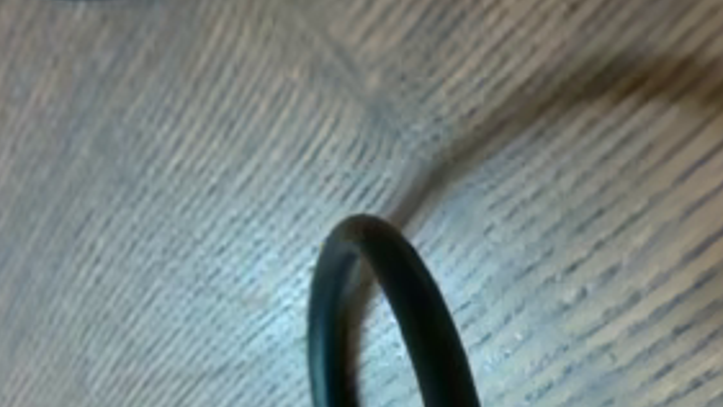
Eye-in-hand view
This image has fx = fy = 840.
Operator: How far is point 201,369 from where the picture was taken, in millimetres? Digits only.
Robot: 169
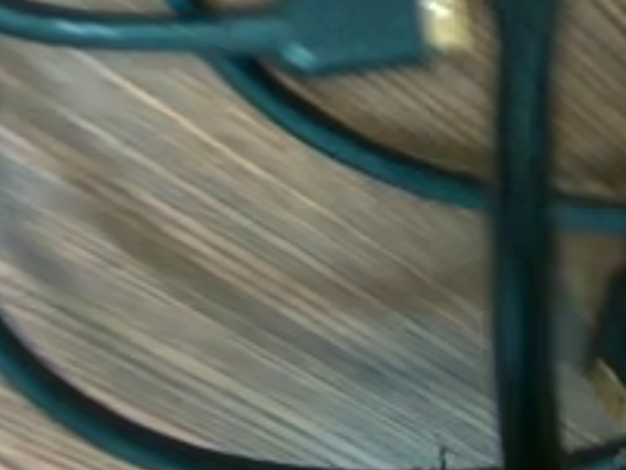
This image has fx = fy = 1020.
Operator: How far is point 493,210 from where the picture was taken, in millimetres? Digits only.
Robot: 168
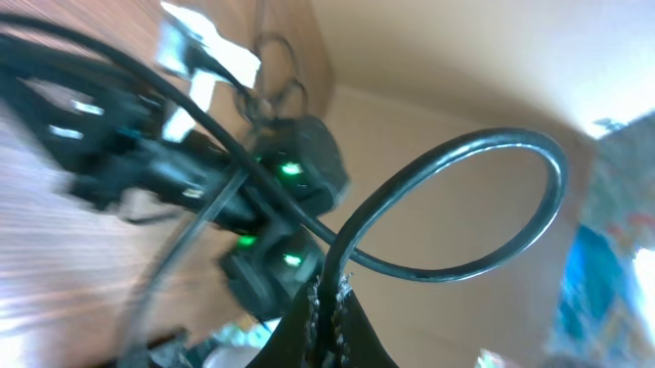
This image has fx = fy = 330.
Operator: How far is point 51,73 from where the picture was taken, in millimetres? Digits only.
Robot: 171
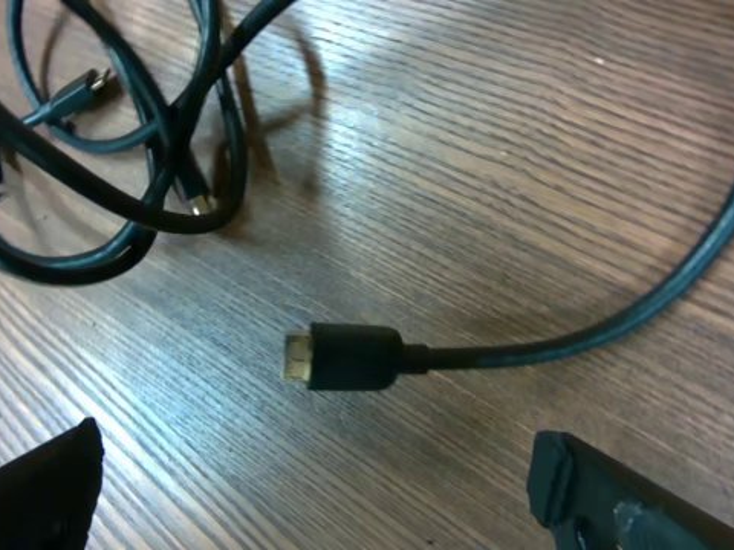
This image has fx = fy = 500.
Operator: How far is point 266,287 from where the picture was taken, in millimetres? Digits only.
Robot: 168
